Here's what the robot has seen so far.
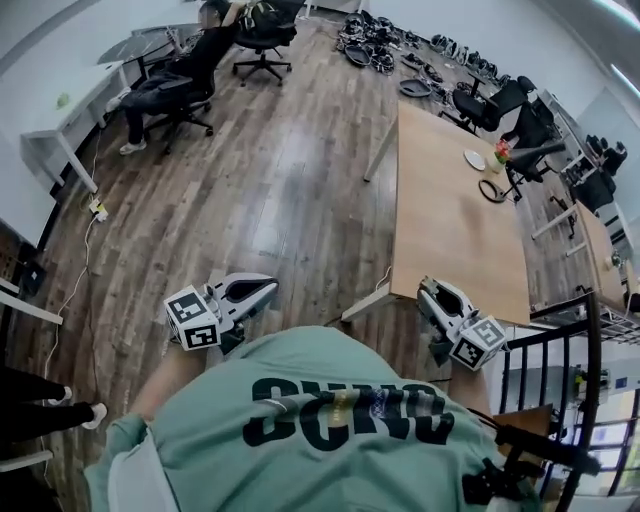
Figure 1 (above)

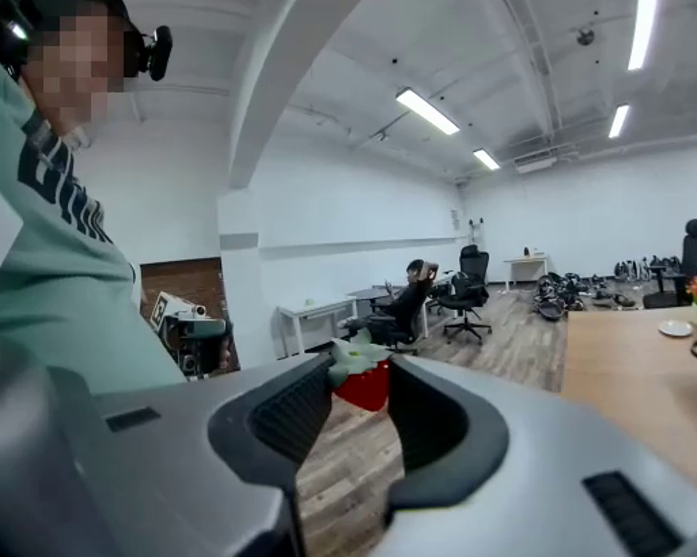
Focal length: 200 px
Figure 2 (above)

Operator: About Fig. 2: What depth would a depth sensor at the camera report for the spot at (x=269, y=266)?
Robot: 2.41 m.
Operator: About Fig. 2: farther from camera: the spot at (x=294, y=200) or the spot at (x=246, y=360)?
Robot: The spot at (x=294, y=200).
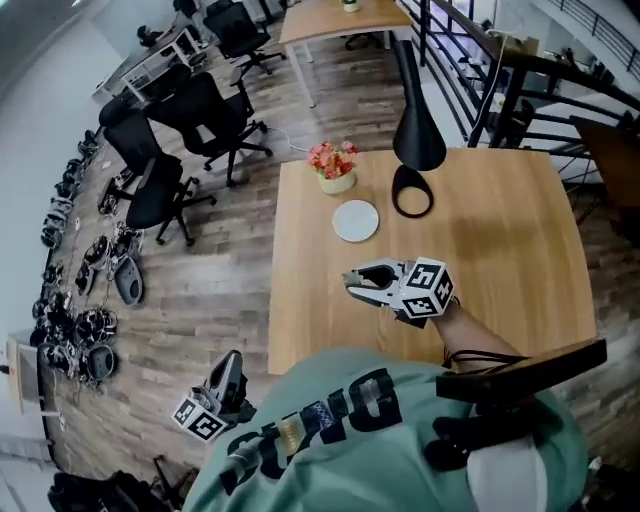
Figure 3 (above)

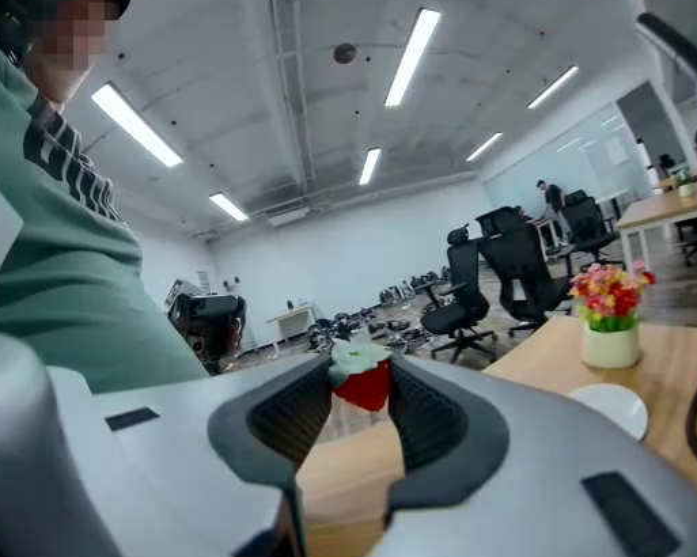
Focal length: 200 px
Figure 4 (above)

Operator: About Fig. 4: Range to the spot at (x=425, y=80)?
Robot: 2.36 m.
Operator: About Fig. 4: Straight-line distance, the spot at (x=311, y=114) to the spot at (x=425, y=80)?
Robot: 2.01 m.
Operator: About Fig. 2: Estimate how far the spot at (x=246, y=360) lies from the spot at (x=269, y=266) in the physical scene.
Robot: 1.11 m.
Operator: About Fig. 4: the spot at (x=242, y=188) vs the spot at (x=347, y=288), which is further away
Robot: The spot at (x=347, y=288).
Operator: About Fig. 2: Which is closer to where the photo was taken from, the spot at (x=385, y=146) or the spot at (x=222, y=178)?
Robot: The spot at (x=222, y=178).
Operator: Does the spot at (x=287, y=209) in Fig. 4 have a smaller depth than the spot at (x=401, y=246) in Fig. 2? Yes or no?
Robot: No.
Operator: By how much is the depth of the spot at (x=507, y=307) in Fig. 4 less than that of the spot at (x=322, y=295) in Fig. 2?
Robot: 1.49 m.
